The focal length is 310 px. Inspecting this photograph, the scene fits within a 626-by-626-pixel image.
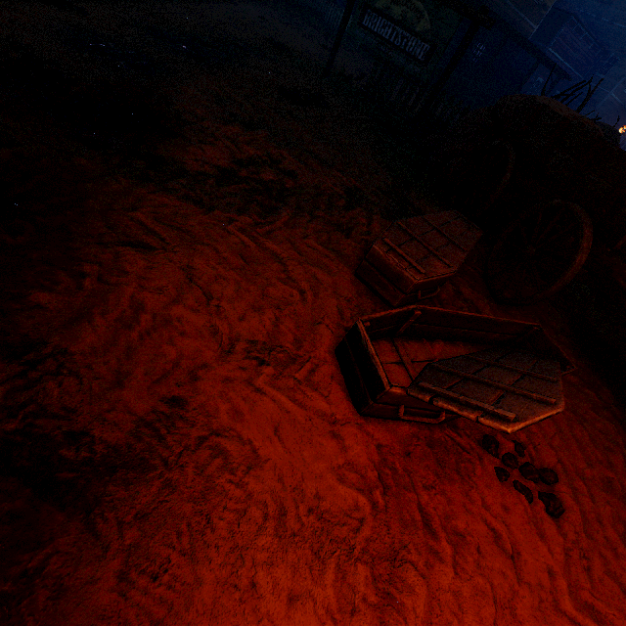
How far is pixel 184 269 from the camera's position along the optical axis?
83.9 inches

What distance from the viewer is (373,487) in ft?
5.42

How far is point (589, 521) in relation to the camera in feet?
6.78

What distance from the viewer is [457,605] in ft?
4.74

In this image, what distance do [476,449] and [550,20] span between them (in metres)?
38.3

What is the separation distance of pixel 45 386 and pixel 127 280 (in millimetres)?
735

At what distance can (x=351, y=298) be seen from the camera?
2.60m

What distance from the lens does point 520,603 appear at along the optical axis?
1554 mm

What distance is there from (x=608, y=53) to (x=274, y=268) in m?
44.6

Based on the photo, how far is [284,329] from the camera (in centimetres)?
208

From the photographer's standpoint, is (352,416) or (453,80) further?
(453,80)

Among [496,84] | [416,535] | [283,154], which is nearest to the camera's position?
[416,535]

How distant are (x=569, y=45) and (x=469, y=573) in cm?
4008

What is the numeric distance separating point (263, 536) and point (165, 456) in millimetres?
540

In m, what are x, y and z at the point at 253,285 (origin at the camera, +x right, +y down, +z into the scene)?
(-0.43, -0.20, 2.28)

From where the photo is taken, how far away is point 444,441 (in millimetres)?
2012

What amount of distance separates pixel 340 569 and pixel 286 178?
3303mm

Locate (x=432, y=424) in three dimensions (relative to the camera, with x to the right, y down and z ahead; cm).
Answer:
(79, 73, 205)

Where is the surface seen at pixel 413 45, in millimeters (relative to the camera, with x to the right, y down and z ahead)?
(2093, -5586, 6535)

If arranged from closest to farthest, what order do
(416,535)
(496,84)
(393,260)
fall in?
(416,535) → (393,260) → (496,84)

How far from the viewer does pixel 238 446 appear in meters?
1.50

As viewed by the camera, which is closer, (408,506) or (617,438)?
(408,506)

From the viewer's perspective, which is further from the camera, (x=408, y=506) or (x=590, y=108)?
(x=590, y=108)
